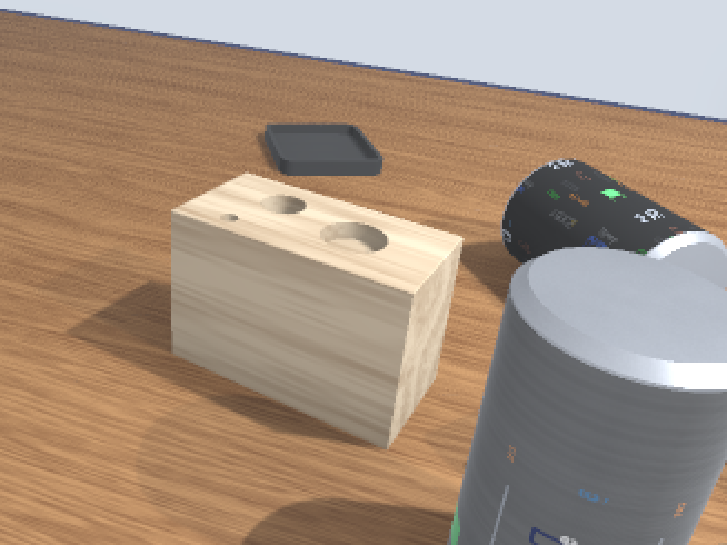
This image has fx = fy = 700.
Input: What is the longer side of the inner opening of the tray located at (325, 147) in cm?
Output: 9.0 cm.
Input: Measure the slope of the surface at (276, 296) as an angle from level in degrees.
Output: 90°.
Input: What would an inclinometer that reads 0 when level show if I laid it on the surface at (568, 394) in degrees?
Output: 90°.
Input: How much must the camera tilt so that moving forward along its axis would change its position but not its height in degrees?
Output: 29°.
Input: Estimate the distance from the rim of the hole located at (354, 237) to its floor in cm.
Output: 0.9 cm.
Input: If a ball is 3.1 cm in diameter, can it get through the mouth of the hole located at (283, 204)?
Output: No.
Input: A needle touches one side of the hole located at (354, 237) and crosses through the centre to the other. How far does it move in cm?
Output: 3.0 cm.
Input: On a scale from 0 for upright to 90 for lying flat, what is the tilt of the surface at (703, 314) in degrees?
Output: 90°.
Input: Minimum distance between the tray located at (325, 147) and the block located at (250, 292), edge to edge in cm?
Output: 19.6 cm.
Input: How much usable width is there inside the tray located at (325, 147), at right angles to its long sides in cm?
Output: 8.0 cm.
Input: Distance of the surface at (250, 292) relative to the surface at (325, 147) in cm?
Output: 33.7 cm.
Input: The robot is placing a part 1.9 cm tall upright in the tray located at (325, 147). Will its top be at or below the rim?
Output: No.
